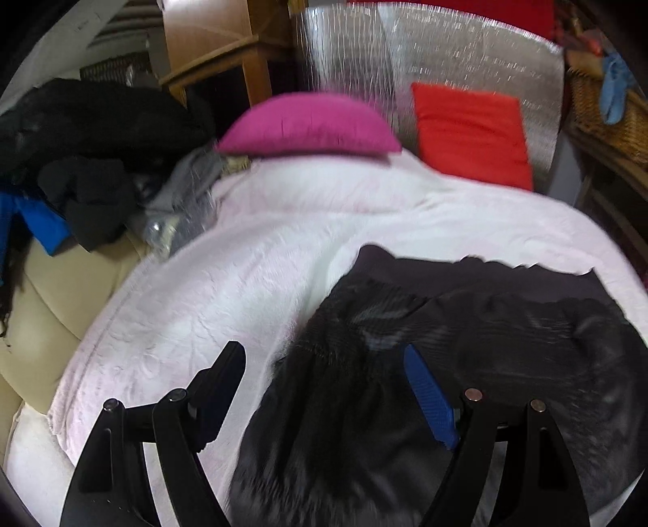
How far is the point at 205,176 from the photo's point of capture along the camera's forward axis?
473mm

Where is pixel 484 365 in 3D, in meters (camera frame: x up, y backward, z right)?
(-0.071, -0.161, 0.130)

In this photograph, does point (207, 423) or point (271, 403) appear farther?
point (271, 403)

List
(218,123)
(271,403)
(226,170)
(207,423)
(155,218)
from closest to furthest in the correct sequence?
(207,423)
(271,403)
(155,218)
(226,170)
(218,123)

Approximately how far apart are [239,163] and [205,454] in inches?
20.86

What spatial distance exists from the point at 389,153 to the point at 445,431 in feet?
1.798

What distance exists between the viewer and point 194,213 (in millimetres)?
457

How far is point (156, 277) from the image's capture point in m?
0.390

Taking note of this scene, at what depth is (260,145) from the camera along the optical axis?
0.486m

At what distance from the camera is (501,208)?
443mm

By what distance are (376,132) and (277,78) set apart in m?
0.523

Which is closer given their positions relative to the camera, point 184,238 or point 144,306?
point 144,306

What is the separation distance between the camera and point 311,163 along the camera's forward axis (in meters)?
0.488

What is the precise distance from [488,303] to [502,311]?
17mm

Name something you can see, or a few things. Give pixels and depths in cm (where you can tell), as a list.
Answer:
- large black garment (466,357): 17.0 cm
- magenta cushion (308,124): 45.2 cm
- red cushion (472,134): 57.9 cm
- silver foil panel (446,53)
- white-pink blanket (243,264): 35.9 cm

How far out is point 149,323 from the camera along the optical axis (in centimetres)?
30.5

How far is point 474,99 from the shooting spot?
1.850ft

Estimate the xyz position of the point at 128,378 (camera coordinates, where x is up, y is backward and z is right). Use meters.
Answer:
(-0.134, -0.235, -0.258)
